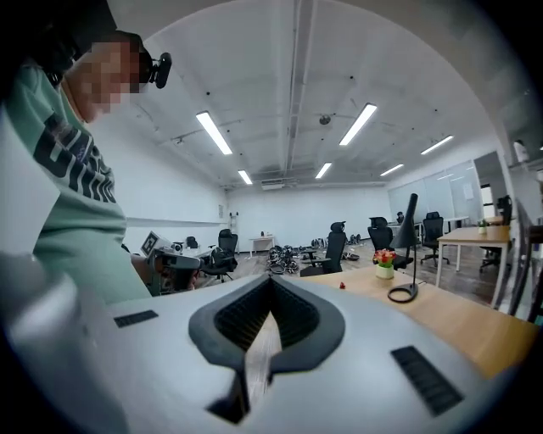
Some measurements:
Check whether the distance from the camera to the surface at (309, 144) exceeds 530 cm. (yes/no)
Answer:
no
How far are the surface at (309, 229) and the surface at (229, 161) from each other, in cm?
Answer:
416
How far is the surface at (307, 200) from me, looking through this camera, in cm?
Answer:
561
Quick sanity check: the surface at (274, 114) more than 350 cm out from the camera? (yes/no)
Answer:
no
Along the camera's depth axis, how much farther is the surface at (327, 225) than the surface at (229, 161), in cm?
Answer:
146
Depth-wise, the surface at (267, 128) or the surface at (309, 229): which comes first?
Answer:
surface at (267, 128)
Report the point-to-point distance between the surface at (307, 200) and the surface at (327, 225). Measure in cm.
Answer:
146
